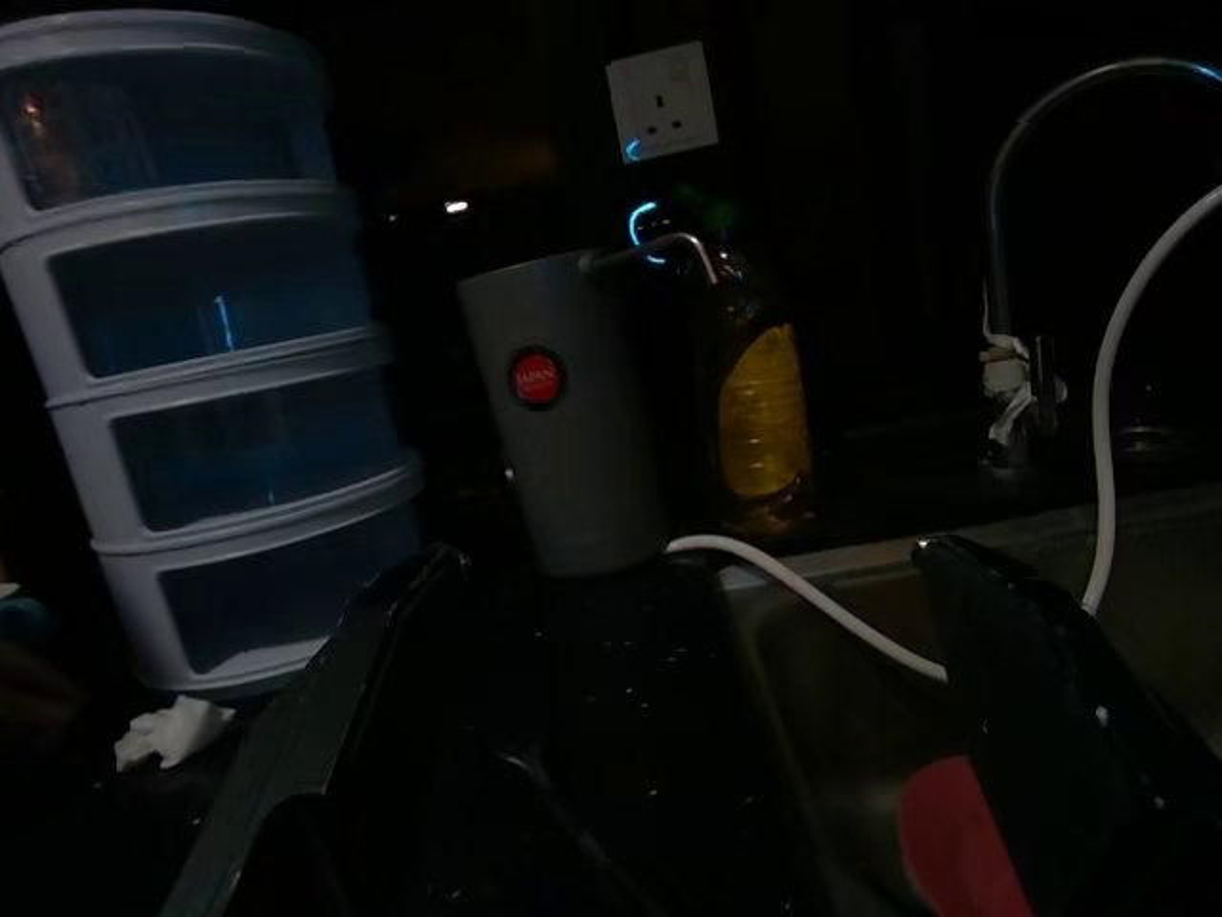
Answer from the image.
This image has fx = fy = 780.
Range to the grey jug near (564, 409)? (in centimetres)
Around 55.2 cm.

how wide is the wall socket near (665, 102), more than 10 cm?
No.

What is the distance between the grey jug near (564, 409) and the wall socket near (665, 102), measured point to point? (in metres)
Around 0.266 m.

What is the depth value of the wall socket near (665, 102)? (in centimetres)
Around 61.4 cm.

